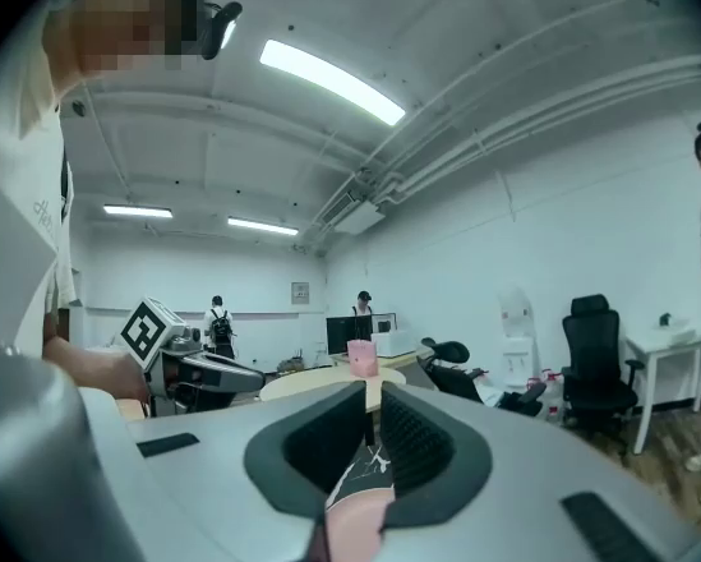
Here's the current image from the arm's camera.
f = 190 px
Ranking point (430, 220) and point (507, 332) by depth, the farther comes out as point (430, 220).
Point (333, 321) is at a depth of 2.45 m.
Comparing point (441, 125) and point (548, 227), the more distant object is point (441, 125).
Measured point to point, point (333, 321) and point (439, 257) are 1.61 m apart.
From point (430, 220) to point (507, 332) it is 1.77 m.
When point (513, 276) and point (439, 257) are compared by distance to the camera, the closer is point (513, 276).
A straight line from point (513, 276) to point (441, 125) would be 1.84 m long.
